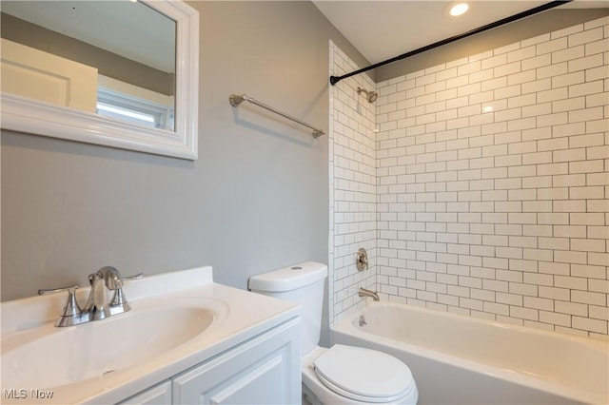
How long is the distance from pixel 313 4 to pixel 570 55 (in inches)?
66.6

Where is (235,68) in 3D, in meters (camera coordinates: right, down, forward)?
(-0.32, -0.62, 1.25)

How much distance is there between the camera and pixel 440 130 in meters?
2.17

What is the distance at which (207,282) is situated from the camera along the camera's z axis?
3.56 feet

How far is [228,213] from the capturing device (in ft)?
3.93

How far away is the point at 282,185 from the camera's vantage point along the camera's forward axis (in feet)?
4.88

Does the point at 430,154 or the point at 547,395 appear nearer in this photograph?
the point at 547,395

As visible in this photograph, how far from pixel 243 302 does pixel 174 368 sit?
338 millimetres

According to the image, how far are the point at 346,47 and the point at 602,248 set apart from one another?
216cm

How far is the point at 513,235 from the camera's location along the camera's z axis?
188 cm

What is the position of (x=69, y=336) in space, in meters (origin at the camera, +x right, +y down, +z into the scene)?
(-0.59, 0.34, 0.68)

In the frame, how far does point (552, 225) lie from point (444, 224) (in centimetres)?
63

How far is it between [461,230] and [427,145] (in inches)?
28.6

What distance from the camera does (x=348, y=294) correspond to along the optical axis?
2055 millimetres

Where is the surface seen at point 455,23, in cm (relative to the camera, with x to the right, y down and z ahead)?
(109, -130, 195)

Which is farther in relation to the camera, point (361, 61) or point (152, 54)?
point (361, 61)

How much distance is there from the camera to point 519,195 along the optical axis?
186 centimetres

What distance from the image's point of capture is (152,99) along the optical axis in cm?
97

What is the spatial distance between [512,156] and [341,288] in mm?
1526

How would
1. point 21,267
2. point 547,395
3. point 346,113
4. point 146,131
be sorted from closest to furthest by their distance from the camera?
point 21,267 → point 146,131 → point 547,395 → point 346,113

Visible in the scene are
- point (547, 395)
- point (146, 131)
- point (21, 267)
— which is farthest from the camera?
point (547, 395)

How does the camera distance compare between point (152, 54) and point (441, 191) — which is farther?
point (441, 191)

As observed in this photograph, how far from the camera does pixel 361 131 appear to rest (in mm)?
2271
